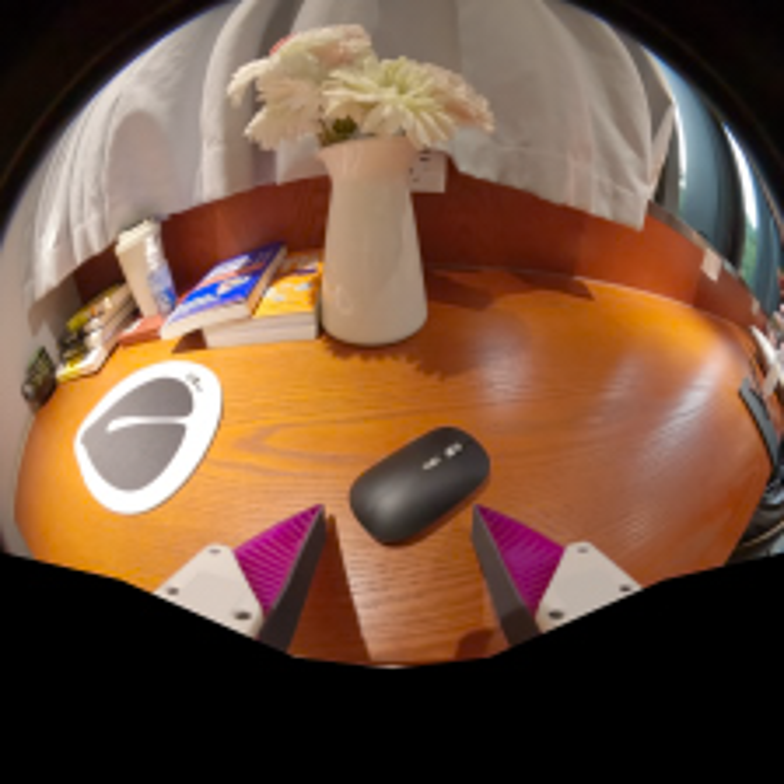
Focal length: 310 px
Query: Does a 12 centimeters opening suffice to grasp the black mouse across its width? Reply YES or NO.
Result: YES
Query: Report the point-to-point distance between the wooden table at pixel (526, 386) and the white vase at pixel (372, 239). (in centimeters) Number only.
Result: 21.3
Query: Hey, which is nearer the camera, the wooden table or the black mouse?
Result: black mouse
